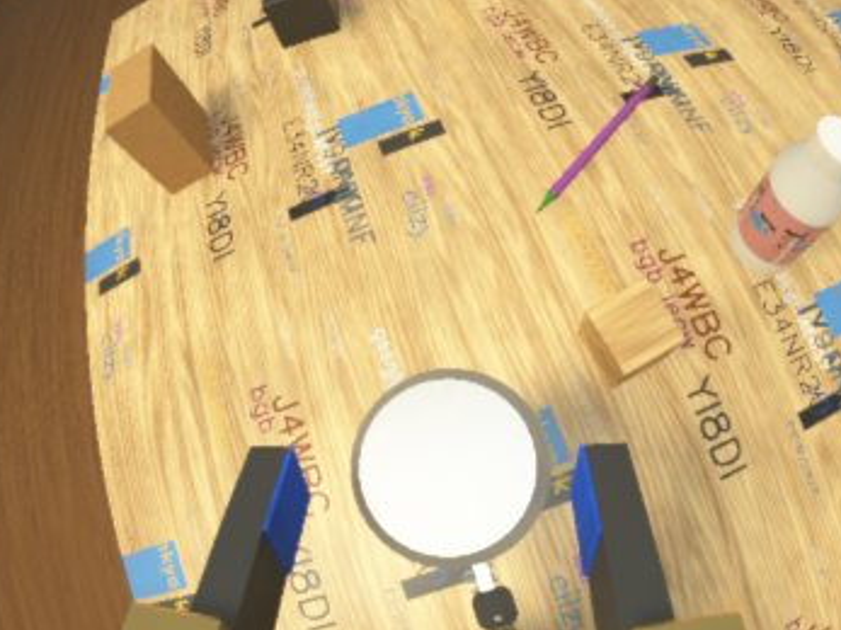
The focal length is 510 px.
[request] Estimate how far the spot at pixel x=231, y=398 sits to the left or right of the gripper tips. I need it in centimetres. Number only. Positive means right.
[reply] -13.2
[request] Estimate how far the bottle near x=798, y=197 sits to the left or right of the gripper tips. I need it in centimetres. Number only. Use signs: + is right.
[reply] +16.3
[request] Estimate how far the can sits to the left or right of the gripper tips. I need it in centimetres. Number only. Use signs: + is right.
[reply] +0.3
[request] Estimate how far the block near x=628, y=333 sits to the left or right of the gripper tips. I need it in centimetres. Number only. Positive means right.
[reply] +8.2
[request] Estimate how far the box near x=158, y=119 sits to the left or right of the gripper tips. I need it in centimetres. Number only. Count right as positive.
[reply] -18.8
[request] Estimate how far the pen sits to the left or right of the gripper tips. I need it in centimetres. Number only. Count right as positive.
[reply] +8.7
